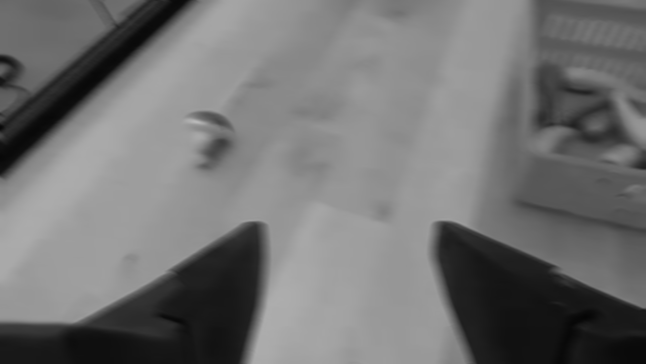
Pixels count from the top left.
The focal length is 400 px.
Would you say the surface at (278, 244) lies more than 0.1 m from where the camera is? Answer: Yes.
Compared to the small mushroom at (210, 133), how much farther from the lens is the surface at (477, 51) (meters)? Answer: 0.071 m.
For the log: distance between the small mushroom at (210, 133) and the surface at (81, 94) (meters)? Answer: 0.131 m.
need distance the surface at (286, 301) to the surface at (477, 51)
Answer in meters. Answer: 0.254 m.
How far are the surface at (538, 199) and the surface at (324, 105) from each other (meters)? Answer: 0.154 m.
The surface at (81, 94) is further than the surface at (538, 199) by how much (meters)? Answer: 0.079 m.
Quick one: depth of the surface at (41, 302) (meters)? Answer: 0.213 m.
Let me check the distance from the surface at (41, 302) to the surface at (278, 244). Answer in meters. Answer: 0.132 m.
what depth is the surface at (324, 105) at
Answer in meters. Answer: 0.297 m.
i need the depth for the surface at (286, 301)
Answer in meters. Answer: 0.210 m.
